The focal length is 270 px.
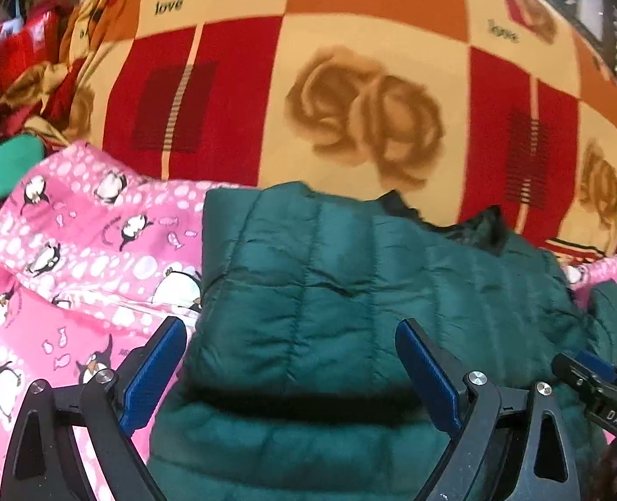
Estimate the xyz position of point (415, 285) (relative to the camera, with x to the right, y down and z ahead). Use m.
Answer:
(0.077, 0.025, 0.184)

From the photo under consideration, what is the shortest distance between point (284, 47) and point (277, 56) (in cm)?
1.7

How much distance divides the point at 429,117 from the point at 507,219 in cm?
18.5

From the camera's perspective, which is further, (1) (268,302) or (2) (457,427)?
(1) (268,302)

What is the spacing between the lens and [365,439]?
12.3 cm

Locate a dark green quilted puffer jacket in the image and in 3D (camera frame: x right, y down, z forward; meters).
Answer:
(339, 297), at (0.019, 0.029, 0.166)

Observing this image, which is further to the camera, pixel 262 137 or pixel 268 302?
pixel 262 137

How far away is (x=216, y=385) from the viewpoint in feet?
0.417

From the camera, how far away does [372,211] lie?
28.4 cm

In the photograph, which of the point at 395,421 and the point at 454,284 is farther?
the point at 454,284

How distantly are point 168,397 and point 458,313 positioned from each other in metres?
0.198

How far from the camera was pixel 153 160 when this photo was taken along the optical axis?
0.322 metres

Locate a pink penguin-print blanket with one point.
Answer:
(74, 249)

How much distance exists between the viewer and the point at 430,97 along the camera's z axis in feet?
0.926

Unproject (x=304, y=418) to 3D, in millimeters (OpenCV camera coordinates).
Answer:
(-1, 92, 128)

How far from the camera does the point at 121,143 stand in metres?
0.315

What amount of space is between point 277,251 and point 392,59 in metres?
0.289

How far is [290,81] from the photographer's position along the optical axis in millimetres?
292

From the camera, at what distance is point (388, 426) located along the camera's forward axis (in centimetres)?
13.0
